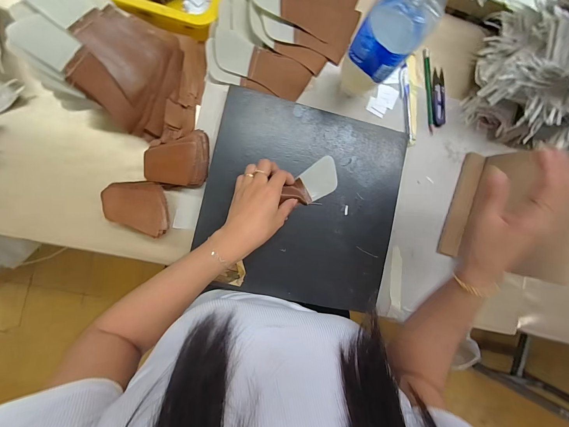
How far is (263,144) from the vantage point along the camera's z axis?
428 millimetres

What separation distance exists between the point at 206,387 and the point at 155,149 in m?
0.331

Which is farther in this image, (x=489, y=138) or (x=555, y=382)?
(x=555, y=382)

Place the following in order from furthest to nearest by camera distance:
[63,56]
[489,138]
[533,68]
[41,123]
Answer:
[489,138] > [41,123] > [533,68] > [63,56]

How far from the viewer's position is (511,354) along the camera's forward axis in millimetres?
1187

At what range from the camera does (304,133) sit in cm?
43.2

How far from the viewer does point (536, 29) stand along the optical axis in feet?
1.249

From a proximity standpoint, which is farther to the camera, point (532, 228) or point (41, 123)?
point (41, 123)

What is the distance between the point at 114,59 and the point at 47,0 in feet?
0.270

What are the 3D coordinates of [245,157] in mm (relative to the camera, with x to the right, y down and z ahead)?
(-60, -85, 424)

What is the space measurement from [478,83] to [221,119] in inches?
16.97

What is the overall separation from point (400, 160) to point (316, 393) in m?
0.365

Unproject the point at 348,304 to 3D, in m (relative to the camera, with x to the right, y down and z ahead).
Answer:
(0.103, 0.147, 0.442)

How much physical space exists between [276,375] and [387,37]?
351 millimetres

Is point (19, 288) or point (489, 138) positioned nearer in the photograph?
point (489, 138)

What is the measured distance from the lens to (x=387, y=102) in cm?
46.7

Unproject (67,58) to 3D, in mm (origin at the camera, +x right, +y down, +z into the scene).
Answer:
(-257, -184, 327)

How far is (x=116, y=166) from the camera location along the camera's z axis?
426 millimetres

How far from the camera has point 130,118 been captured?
373mm

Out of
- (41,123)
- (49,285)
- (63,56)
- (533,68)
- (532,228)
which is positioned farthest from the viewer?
(49,285)

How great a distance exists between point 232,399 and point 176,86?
399mm

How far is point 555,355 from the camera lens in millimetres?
1137

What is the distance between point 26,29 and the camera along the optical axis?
307 mm
